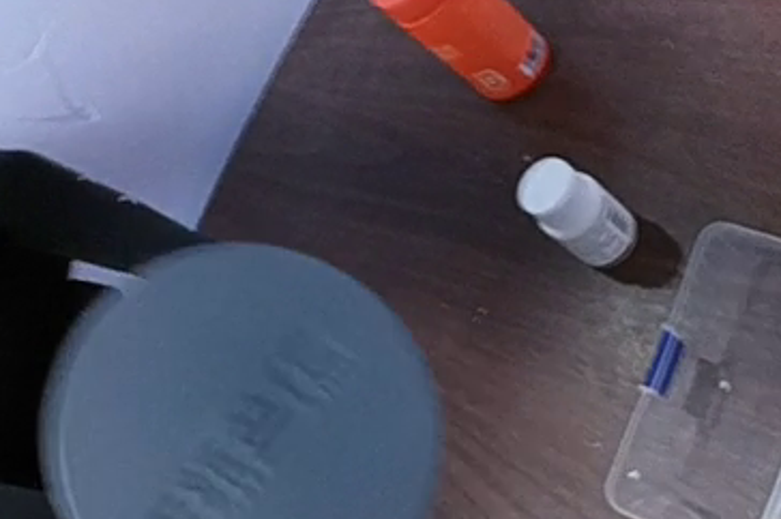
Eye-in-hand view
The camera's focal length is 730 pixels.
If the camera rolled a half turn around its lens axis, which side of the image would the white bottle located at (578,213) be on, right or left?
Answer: Left
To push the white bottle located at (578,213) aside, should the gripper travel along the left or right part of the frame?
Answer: Right
